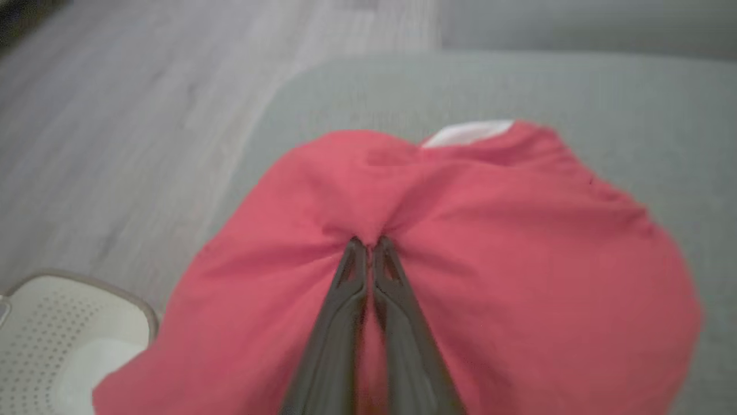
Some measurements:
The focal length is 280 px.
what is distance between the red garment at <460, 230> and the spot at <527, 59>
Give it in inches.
8.5 in
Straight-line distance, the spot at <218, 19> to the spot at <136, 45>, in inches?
13.2 in
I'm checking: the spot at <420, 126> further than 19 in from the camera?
no
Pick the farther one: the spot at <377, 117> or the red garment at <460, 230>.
the spot at <377, 117>
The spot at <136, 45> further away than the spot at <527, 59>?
yes
